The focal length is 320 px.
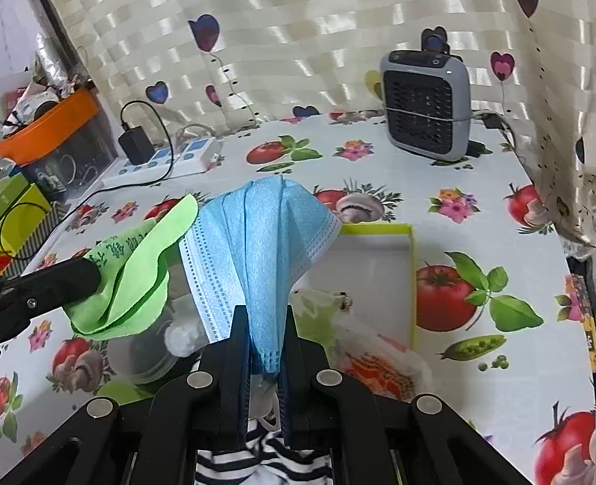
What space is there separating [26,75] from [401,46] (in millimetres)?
785

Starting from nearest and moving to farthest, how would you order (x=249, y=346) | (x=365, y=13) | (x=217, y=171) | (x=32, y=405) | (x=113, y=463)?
(x=113, y=463)
(x=249, y=346)
(x=32, y=405)
(x=365, y=13)
(x=217, y=171)

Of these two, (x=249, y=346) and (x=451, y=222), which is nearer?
(x=249, y=346)

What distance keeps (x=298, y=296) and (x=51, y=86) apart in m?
0.738

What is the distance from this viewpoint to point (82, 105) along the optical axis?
55.4cm

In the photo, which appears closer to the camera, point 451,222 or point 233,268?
point 233,268

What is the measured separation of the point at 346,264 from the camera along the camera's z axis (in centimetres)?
30.0

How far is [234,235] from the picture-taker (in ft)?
0.391

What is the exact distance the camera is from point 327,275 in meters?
0.296

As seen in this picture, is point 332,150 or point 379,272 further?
point 332,150

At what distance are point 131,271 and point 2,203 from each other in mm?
628

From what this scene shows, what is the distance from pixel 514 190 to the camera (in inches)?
12.24

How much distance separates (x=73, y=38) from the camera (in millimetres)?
446

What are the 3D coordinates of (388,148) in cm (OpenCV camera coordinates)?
(13.0, -13.1, 43.1)

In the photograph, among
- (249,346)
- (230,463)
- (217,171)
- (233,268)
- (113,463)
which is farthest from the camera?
(217,171)

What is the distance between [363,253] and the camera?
0.304 meters

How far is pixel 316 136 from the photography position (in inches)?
19.73

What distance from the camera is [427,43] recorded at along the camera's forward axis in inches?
15.32

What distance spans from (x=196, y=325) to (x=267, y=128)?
1.488 ft

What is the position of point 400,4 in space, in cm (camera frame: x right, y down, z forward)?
(16.1, -33.9, 35.9)

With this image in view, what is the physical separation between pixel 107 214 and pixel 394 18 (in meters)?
0.578

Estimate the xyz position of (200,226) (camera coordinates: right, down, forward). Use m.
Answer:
(-0.041, -0.007, 0.131)

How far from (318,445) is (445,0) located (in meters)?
0.520
